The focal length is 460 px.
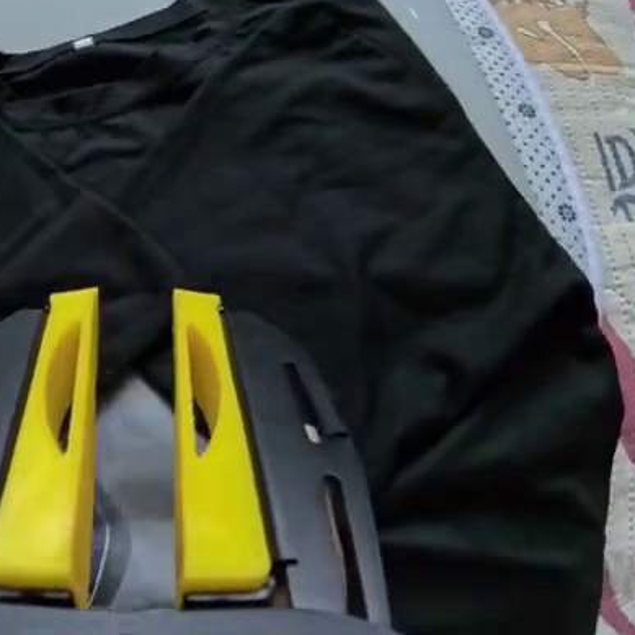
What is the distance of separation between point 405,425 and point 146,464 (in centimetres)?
10.0

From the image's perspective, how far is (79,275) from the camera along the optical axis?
19.3 cm

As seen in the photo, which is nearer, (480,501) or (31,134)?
(480,501)

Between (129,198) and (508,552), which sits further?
(129,198)

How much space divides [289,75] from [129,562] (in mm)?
234

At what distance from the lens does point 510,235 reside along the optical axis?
0.616ft

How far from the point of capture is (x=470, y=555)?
16.3cm

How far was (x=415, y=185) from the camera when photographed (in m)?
0.200

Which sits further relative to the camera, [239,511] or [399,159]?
[399,159]

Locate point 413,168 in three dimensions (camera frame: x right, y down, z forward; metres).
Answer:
(0.045, -0.063, 0.202)

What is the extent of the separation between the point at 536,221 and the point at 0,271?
0.831 feet

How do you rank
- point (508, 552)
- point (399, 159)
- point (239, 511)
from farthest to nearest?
1. point (399, 159)
2. point (508, 552)
3. point (239, 511)

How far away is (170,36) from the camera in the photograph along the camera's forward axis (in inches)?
9.56

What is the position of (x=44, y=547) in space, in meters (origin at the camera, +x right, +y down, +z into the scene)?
(-0.036, 0.034, 0.052)

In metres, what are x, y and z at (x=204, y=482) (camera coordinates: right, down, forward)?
(-0.017, 0.027, 0.070)

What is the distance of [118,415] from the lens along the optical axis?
17.5 cm

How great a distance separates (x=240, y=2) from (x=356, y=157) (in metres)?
0.132

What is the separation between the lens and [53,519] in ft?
0.183

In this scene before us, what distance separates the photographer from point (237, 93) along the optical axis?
0.708 ft

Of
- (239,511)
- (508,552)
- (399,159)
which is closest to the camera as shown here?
(239,511)

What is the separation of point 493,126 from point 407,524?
0.182 meters

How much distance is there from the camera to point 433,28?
0.788 feet

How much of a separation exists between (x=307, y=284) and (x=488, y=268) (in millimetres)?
73
